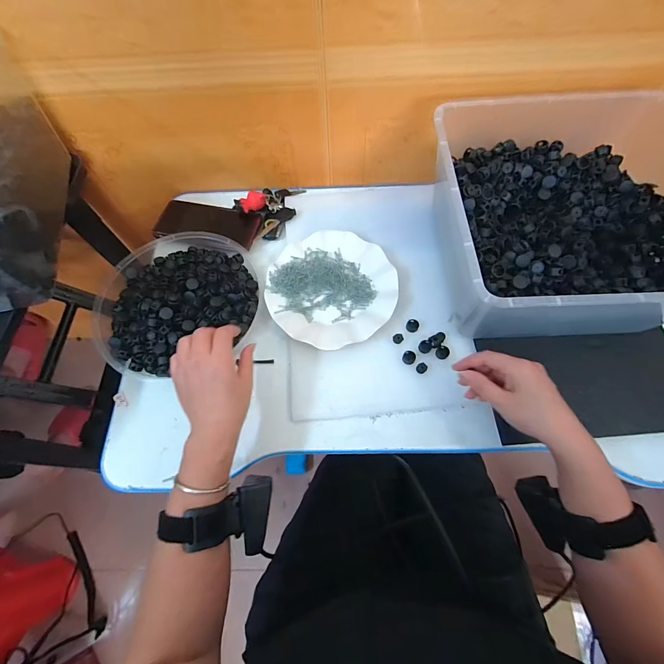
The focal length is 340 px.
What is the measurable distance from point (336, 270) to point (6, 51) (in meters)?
0.47

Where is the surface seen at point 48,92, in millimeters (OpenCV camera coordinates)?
(-375, -316, 450)

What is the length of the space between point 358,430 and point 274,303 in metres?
0.20

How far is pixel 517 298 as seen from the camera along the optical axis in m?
0.32

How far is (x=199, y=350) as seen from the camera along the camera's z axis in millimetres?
362

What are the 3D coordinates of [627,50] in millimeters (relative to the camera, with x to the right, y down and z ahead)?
(374, -355, 430)

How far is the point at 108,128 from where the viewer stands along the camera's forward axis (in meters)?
0.50

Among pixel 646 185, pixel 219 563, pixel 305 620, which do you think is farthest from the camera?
pixel 646 185

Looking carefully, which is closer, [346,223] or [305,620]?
[305,620]

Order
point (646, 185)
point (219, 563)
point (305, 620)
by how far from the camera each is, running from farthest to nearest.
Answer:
point (646, 185) > point (305, 620) > point (219, 563)

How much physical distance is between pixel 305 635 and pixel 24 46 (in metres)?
0.75

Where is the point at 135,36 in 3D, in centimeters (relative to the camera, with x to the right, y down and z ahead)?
(-22.9, -34.5, 39.7)

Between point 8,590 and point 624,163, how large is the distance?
58.83 inches

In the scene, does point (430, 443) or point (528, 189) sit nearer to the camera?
point (430, 443)

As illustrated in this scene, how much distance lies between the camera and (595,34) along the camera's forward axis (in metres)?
0.42

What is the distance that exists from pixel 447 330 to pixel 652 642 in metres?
0.33

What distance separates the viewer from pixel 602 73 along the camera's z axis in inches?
18.06

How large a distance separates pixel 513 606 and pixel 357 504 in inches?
8.20

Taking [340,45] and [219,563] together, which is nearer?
[219,563]

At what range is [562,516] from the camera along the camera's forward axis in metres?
0.33

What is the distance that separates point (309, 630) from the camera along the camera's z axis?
37.1cm

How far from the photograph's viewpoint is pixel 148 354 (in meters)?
0.45

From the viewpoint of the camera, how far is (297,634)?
0.36 meters
